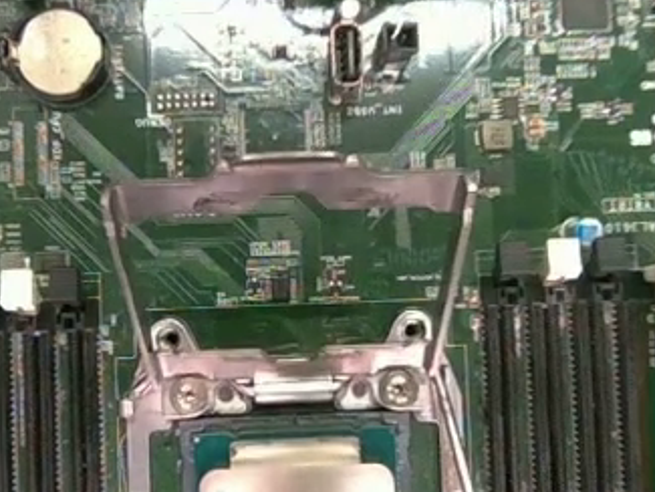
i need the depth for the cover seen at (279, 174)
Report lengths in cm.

It's roughly 18.3 centimetres from the lens.

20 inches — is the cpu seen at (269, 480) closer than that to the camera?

yes

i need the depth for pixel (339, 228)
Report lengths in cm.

18.4 centimetres, roughly.

